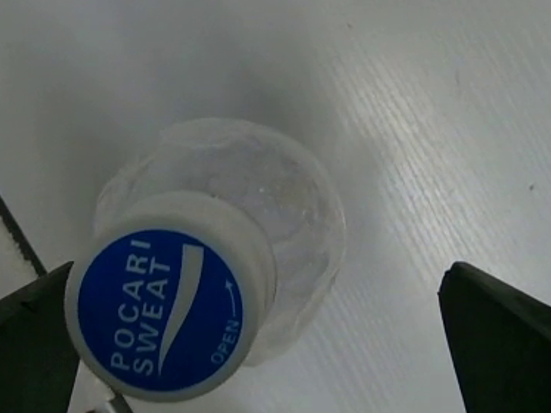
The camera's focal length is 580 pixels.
The estimated depth of pixel x=226, y=30 from the camera is 28.1cm.
The vector from pixel x=437, y=226 to pixel x=123, y=84 has a length of 17.2cm.
Pixel x=473, y=213 is at a depth of 28.5cm.
The distance of pixel x=226, y=30 from pixel x=285, y=109 is about 4.8cm.
